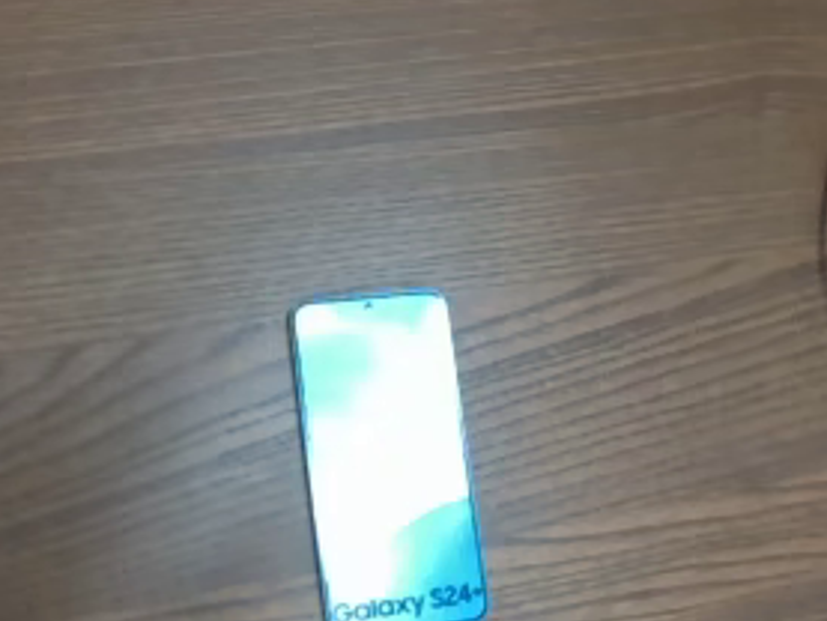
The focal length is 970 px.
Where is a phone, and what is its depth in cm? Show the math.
Location: (380, 389)
Endpoints: (309, 475), (466, 455)
Apparent size = sqrt((466 - 309)^2 + (475 - 455)^2) = 158 px
True size: about 7.4 cm
Distance = focal length * true size / apparent size = 970 * 7.4 / 158 = 45.4 cm
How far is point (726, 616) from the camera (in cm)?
48.4
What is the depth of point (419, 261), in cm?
48.3
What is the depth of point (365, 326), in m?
0.462
